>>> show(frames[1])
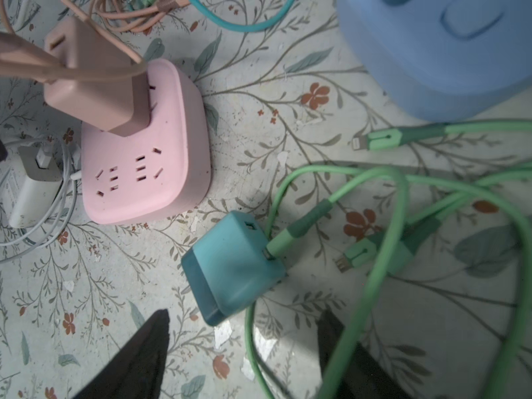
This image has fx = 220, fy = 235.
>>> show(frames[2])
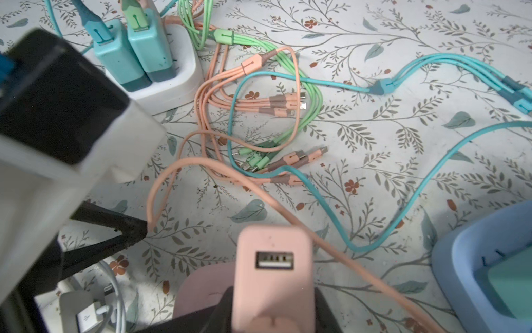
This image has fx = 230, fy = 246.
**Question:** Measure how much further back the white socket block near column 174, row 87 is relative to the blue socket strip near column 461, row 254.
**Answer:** about 3.6 inches

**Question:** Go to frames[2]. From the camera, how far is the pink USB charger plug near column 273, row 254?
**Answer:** about 2.9 inches

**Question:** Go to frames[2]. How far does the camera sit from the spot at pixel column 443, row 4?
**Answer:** about 11.6 inches

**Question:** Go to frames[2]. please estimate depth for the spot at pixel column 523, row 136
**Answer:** about 8.3 inches

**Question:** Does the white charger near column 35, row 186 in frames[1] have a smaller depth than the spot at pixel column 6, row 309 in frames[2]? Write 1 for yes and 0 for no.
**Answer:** 0

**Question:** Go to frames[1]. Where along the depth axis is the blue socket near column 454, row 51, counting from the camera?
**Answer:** about 3.6 inches

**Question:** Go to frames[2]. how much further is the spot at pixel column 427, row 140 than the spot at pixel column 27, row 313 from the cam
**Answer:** about 5.2 inches

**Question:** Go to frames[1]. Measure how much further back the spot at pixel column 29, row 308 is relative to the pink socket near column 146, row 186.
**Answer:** about 2.8 inches

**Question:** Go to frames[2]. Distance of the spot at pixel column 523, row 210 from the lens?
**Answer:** about 6.2 inches

